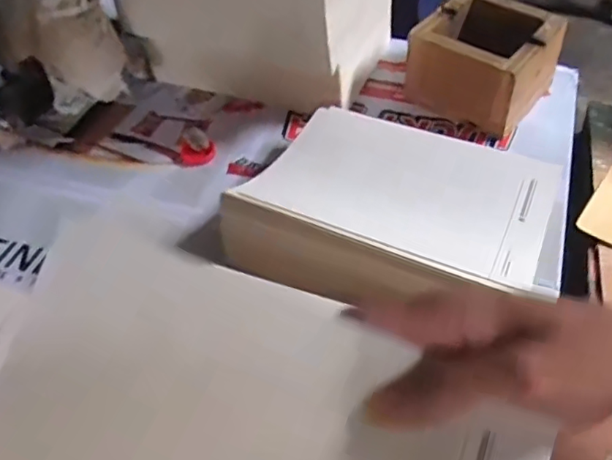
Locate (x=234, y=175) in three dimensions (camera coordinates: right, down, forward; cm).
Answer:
(-6.4, -5.1, 54.9)

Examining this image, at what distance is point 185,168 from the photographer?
1.817ft

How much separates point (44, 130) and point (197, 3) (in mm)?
210

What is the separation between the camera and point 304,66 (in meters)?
0.551

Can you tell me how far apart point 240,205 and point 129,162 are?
0.185 meters

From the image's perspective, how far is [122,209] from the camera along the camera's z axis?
0.518m

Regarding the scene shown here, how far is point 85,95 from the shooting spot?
55.5 centimetres

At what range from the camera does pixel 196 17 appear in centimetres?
55.3

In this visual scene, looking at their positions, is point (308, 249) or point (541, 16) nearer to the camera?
point (308, 249)

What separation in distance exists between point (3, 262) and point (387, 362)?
38.3 cm

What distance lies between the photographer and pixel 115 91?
563 mm

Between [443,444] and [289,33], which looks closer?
[443,444]

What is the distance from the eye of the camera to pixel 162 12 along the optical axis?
0.565 m

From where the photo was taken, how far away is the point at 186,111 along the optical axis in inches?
24.37

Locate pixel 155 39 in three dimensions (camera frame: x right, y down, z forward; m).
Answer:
(-0.148, -0.192, 0.602)

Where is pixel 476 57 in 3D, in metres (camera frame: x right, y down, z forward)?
(0.157, -0.160, 0.508)

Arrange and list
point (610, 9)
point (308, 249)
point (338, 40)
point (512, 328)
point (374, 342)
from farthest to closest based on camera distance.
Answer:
point (610, 9)
point (338, 40)
point (308, 249)
point (374, 342)
point (512, 328)

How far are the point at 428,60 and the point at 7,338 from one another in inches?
16.25

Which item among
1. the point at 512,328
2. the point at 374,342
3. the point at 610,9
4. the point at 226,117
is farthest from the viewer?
the point at 610,9

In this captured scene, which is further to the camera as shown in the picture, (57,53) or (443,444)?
(57,53)

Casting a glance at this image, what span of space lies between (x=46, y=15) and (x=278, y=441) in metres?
0.419

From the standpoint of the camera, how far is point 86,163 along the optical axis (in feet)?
1.871
